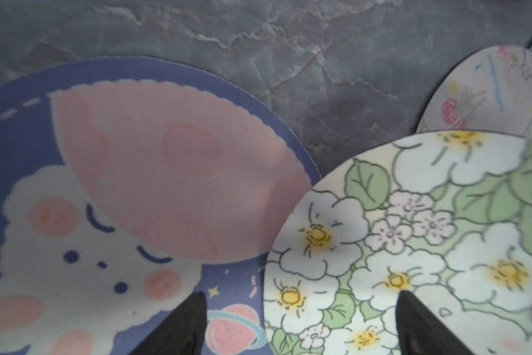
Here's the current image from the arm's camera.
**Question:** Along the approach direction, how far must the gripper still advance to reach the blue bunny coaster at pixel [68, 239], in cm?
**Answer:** Still 1.4 cm.

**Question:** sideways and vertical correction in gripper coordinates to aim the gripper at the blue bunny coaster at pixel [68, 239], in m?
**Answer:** You'd move 0.096 m left and 0.021 m up.

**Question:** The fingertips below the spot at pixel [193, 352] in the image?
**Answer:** No.

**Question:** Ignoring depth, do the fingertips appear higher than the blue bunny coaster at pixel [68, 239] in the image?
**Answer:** No.

